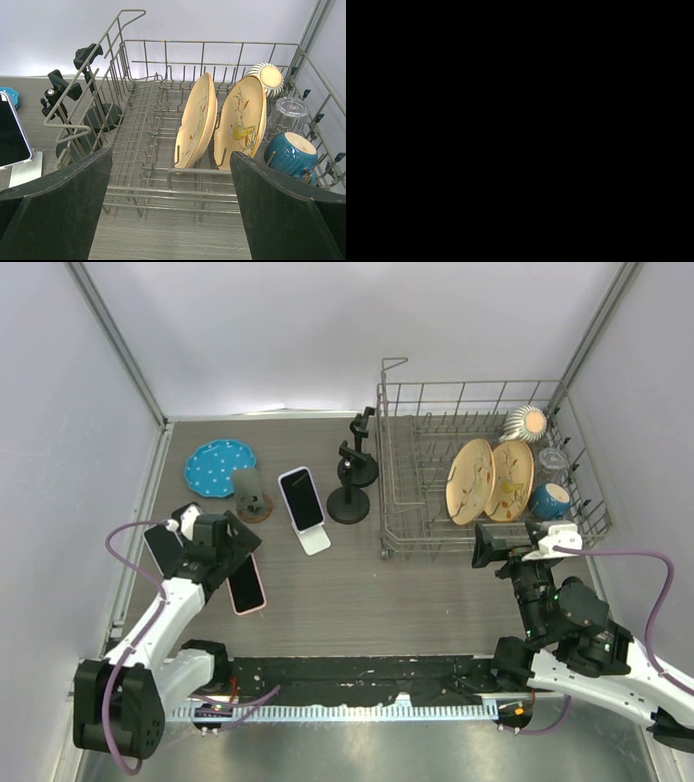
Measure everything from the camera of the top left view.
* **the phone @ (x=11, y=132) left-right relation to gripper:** left
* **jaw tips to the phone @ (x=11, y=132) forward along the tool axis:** 19 cm
